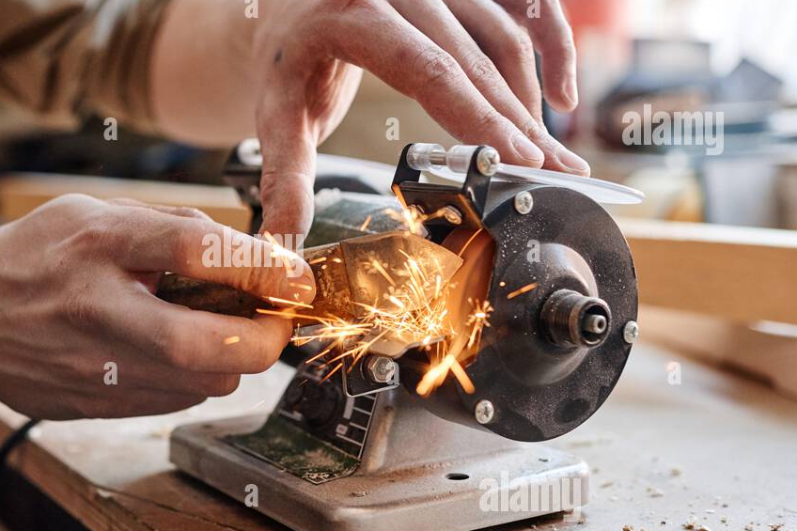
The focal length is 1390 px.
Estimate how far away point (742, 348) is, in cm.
74.7
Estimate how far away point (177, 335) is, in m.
0.476
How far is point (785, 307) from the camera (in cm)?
69.6
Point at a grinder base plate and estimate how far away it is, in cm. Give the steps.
Position in the image: (390, 488)
Opposite edges: (170, 459), (587, 495)
Span in pixels = sqrt((587 - 170)**2 + (495 - 459)**2) = 419 px
Physical span ~ 15.5 cm
Distance = focal length * physical span / span in pixels = 1390 * 15.5 / 419 = 51.4 cm
